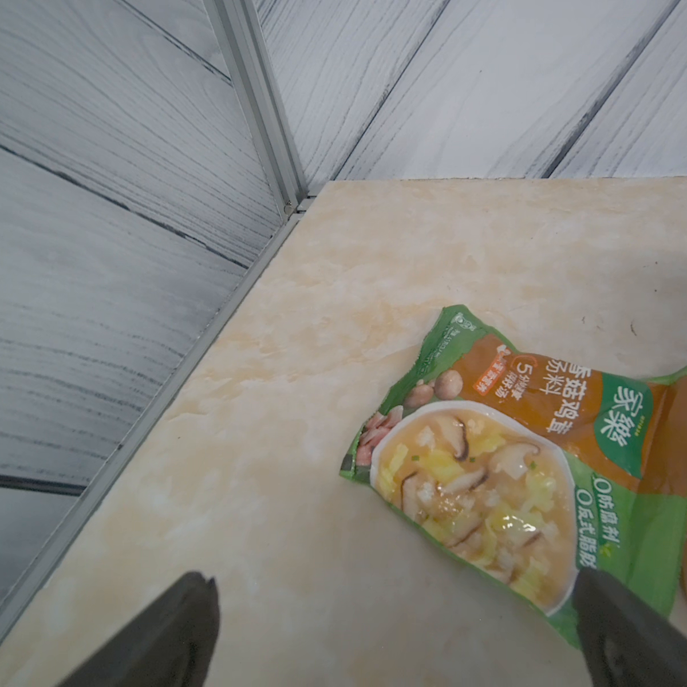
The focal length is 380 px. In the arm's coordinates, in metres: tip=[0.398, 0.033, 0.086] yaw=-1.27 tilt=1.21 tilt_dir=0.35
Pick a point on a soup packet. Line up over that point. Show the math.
Soup packet: pixel (532, 456)
Spot straight below the gripper: (408, 642)
Offset right in the picture ≈ 0.061 m
Offset up in the picture ≈ 0.063 m
Picture right, in the arm's axes = (cos(yaw), sin(yaw)) = (cos(-1.27), sin(-1.27)) = (0.296, -0.955)
Picture up, in the arm's axes = (-sin(yaw), cos(yaw)) = (0.955, 0.296)
Move = offset right × picture right + offset up × picture up = 0.061 × (0.296, -0.955) + 0.063 × (0.955, 0.296) = (0.078, -0.040) m
Target = tip + move = (0.398, 0.033) + (0.078, -0.040) = (0.476, -0.007) m
Length of the move = √(0.078² + (-0.040)²) = 0.088 m
Lined up already (within 0.02 m)? 0.088 ≥ 0.02, so no
